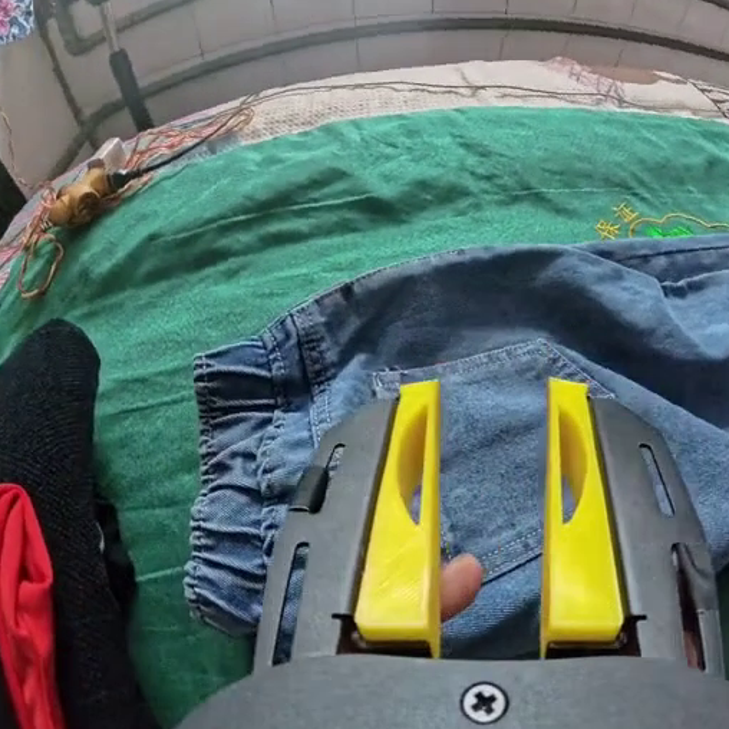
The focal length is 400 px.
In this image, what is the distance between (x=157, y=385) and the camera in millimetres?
384

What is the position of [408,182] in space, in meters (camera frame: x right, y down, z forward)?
(0.041, -0.212, 0.452)

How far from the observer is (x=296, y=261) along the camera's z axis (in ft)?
1.427

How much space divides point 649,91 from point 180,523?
1.010 metres

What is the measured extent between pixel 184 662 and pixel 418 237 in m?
0.446

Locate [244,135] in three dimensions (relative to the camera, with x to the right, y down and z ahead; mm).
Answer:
(-212, -358, 602)

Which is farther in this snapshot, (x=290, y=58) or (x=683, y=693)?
(x=290, y=58)

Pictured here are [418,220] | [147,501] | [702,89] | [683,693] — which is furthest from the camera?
[702,89]

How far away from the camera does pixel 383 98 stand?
59.9cm

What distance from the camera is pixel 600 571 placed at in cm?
5.8

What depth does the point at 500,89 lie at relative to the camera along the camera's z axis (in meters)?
0.578

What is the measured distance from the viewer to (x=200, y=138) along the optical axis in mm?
611

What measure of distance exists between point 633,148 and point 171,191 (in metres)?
0.648

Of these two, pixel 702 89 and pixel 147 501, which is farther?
pixel 702 89

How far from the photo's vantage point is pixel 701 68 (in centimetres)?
106.4

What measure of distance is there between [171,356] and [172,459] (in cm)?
10.6

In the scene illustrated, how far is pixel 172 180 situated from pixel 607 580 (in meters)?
0.663

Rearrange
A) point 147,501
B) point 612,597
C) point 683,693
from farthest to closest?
point 147,501
point 612,597
point 683,693

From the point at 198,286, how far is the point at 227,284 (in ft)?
0.128

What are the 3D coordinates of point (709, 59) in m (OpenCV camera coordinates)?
(1.326, -1.411, 1.016)

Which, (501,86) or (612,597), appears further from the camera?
(501,86)

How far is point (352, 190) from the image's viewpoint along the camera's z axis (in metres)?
0.459

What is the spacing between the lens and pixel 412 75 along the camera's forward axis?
0.641 m
